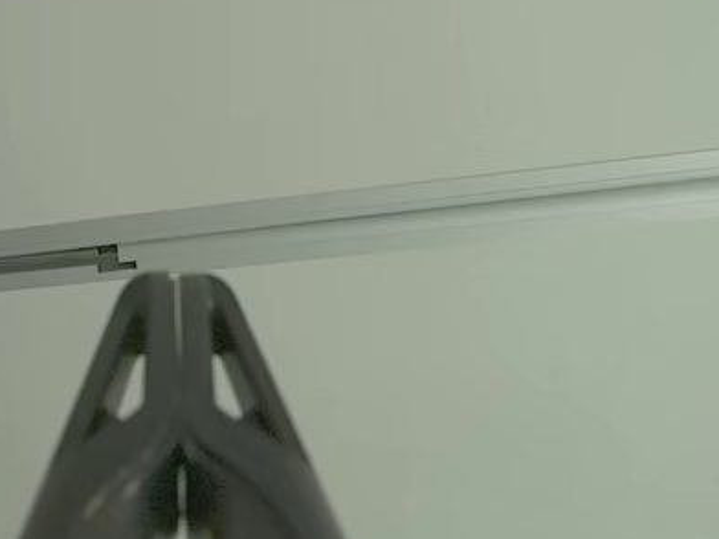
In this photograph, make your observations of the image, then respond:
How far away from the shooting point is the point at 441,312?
873 millimetres

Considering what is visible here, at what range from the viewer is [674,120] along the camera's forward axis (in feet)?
2.635

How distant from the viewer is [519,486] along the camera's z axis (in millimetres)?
1021

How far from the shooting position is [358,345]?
0.875 metres

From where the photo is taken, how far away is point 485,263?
0.851m

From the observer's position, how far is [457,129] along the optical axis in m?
0.765

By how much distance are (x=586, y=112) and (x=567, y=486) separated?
1.470 ft

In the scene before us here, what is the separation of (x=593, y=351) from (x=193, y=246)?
412mm

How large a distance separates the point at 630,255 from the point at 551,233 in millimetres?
83

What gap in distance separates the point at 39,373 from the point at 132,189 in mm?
214

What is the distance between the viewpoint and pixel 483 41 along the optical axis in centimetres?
72.5

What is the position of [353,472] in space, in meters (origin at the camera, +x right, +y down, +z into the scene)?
(-0.010, 0.209, 0.960)

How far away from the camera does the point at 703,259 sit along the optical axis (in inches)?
35.29

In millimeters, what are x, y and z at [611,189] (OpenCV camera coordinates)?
(214, -71, 835)

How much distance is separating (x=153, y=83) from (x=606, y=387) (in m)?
0.558

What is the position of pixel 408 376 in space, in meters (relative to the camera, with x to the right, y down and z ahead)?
(0.043, 0.103, 0.906)

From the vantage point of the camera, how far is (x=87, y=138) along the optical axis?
0.694 meters

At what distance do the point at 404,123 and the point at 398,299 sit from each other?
180mm
